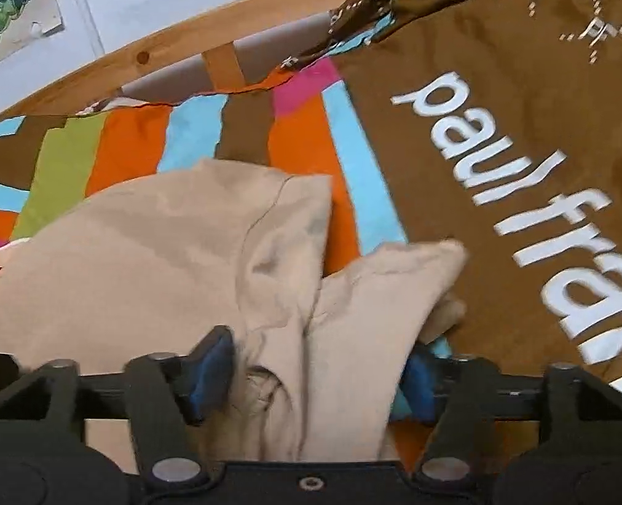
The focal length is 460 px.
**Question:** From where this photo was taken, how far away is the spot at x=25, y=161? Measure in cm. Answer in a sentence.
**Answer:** The depth of the spot at x=25, y=161 is 50.3 centimetres.

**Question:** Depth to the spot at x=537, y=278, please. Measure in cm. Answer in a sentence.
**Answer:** Relative to the camera, the spot at x=537, y=278 sits at a depth of 21.8 centimetres.

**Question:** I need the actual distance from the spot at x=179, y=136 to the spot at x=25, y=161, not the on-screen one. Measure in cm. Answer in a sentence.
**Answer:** The estimated distance from the spot at x=25, y=161 to the spot at x=179, y=136 is 21.1 centimetres.

